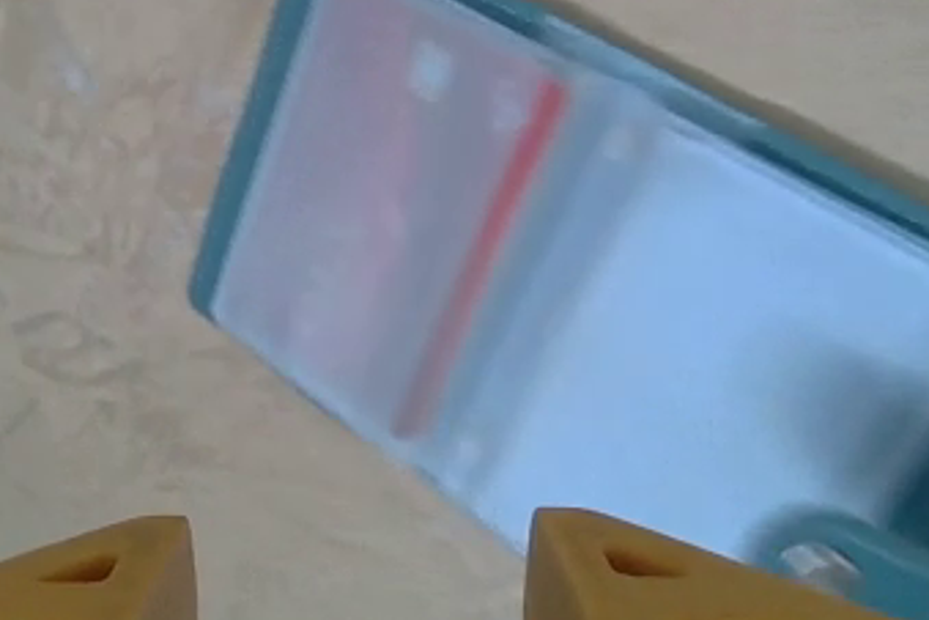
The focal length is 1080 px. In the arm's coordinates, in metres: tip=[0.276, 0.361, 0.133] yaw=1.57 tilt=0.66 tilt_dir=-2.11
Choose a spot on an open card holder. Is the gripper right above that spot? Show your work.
Open card holder: at (719, 347)
Going straight down, the gripper lands at: (729, 285)
Offset right in the image ≈ -0.001 m
Offset up in the image ≈ -0.012 m
Image right, in the arm's axes = (cos(yaw), sin(yaw)) = (cos(1.57), sin(1.57)) = (0.001, 1.000)
Image up, in the arm's axes = (-sin(yaw), cos(yaw)) = (-1.000, 0.001)
Move = offset right · image right + offset up · image up = -0.001 · (0.001, 1.000) + (-0.012) · (-1.000, 0.001) = (0.012, -0.001) m
New position = tip + move = (0.276, 0.361) + (0.012, -0.001) = (0.288, 0.360) m
Distance to move = √(0.012² + (-0.001)²) = 0.012 m
Lined up (within 0.02 m)? 0.012 < 0.02, so yes
